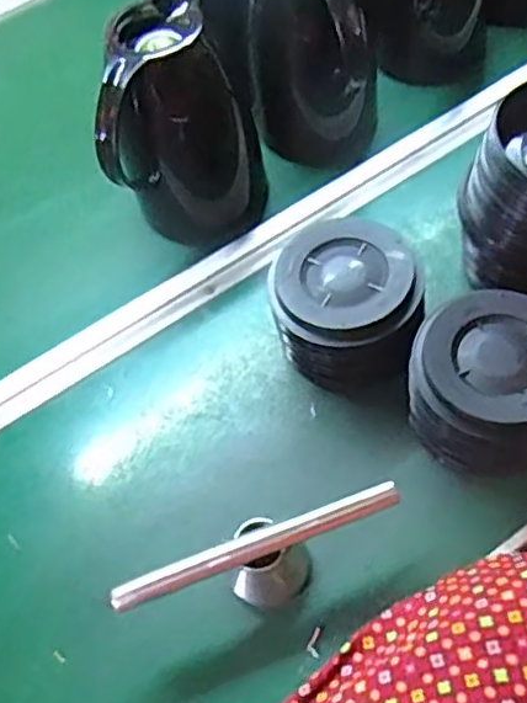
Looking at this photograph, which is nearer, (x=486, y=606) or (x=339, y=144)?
(x=486, y=606)

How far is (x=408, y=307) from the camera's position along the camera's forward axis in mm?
559

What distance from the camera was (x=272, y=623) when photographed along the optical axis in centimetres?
53.2

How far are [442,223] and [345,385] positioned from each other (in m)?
0.196

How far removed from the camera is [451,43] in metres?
0.786

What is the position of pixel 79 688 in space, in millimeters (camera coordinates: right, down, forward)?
(-130, 238, 534)

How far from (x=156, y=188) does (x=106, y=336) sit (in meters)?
0.141

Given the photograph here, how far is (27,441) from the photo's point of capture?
0.638 meters

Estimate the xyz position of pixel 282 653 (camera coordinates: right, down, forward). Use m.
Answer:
(0.014, 0.212, 0.522)

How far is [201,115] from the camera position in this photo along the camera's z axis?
664mm

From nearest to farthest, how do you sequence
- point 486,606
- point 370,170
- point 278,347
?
point 486,606 < point 278,347 < point 370,170

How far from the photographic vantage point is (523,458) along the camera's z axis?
564 millimetres

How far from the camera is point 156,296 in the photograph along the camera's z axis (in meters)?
0.695

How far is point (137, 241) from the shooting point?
2.423 feet

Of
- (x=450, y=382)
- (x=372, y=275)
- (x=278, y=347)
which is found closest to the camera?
(x=450, y=382)

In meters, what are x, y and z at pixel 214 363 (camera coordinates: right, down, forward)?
(-0.042, 0.011, 0.648)

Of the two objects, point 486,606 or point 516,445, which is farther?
point 516,445

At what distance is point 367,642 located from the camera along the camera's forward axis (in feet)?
1.534

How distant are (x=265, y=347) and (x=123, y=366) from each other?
12.7 centimetres

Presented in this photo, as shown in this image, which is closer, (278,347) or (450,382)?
(450,382)

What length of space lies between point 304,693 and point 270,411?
0.232 metres

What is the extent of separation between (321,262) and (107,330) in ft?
0.695

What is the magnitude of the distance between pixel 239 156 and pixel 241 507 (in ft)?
1.083
